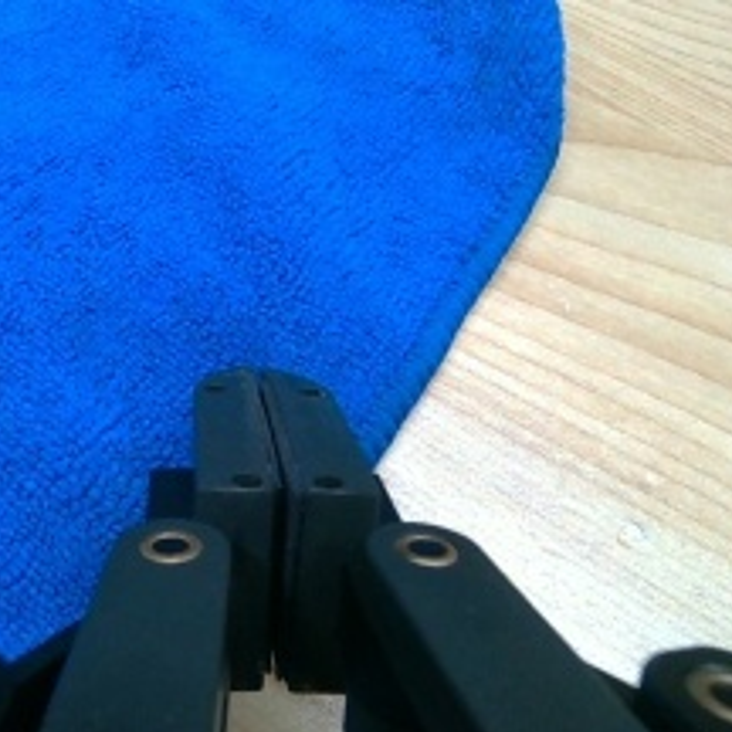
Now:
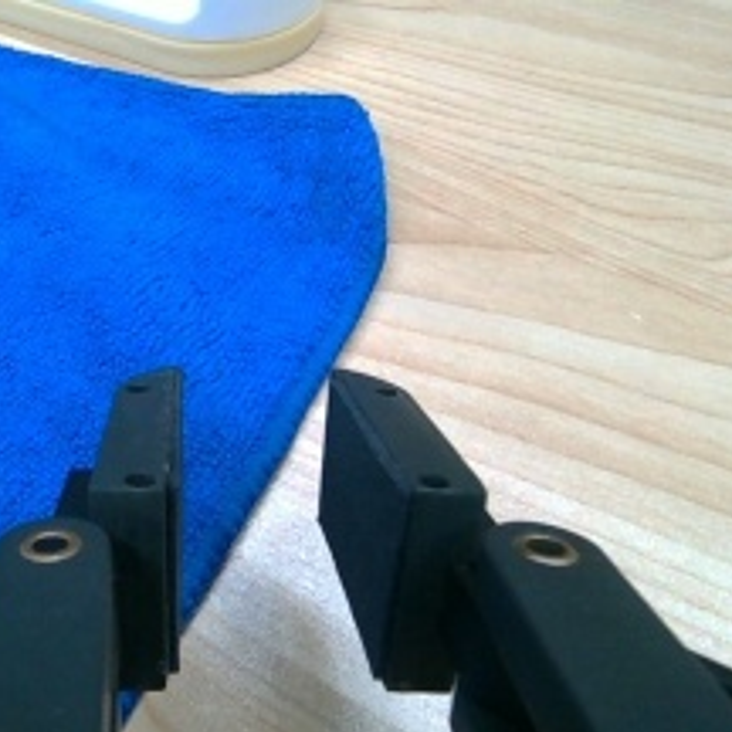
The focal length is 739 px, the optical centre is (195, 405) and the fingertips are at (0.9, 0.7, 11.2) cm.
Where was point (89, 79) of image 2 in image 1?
out of view
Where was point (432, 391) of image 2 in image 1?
[602, 312]
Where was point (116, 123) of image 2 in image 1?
out of view
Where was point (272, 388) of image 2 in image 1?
[429, 289]
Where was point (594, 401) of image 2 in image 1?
out of view
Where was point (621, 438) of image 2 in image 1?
out of view
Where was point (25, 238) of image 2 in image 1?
[146, 93]
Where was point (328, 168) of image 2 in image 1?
[500, 44]
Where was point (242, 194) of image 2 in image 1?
[392, 67]
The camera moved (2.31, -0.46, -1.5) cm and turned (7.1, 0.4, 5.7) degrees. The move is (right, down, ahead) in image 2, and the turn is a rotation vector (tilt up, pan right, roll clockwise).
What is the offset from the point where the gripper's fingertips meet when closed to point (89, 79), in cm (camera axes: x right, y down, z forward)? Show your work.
In image 1: out of view, so can't triangulate
Depth ≈ 21.1 cm
Right of the camera = (x − centre x) × depth / focal length = (89 − 195) × 21.1 / 739 = -3.0 cm
Down from the camera = (y − centre y) × depth / focal length = (79 − 405) × 21.1 / 739 = -9.3 cm
Offset = (right, down, depth) − fingertips = (-3.0, -9.3, 21.1) − (0.9, 0.7, 11.2) = (-3.9, -10.0, 9.9) cm
Between the fingers? no
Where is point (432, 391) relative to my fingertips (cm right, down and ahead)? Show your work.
In image 1: (602, 312)
Lens distortion: small
With the camera's turn undone = (602, 312) rotated by (-7.1, -0.4, -5.7) degrees = (584, 365)
Disparity in x = 584 − 432 = 152 px
Pixels from centre = 584 − 195 = 389 px
Depth = (focal length × move right − pixels from centre × move ahead) / disparity = (739 × 2.31 − 389 × (-1.5)) / 152 = (1707.09 − (-583.5)) / 152 = 2290.59 / 152 = 15.1 cm
Right of the camera = (x − centre x) × depth / focal length = (432 − 195) × 15.1 / 739 = 4.8 cm
Down from the camera = (y − centre y) × depth / focal length = (391 − 405) × 15.1 / 739 = -0.3 cm
Offset = (right, down, depth) − fingertips = (4.8, -0.3, 15.1) − (0.9, 0.7, 11.2) = (3.9, -1.0, 3.9) cm
Between the fingers? no
